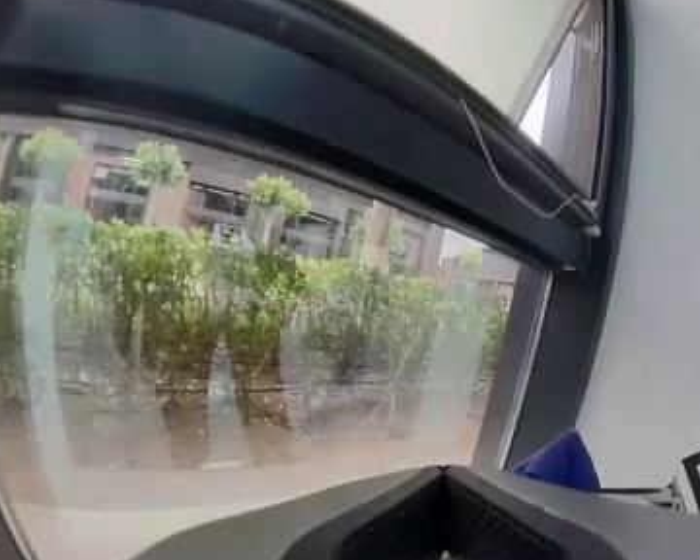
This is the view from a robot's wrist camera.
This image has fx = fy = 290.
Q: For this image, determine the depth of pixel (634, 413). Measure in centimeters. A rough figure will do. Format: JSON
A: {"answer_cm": 32}
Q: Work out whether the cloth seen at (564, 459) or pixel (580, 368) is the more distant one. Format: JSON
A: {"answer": "pixel (580, 368)"}
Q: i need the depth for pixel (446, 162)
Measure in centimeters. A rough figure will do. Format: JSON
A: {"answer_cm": 30}
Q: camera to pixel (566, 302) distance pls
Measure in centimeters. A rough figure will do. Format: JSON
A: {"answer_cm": 48}
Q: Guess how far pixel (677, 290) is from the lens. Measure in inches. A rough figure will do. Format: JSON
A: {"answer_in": 12}
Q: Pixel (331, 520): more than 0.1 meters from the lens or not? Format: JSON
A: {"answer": false}
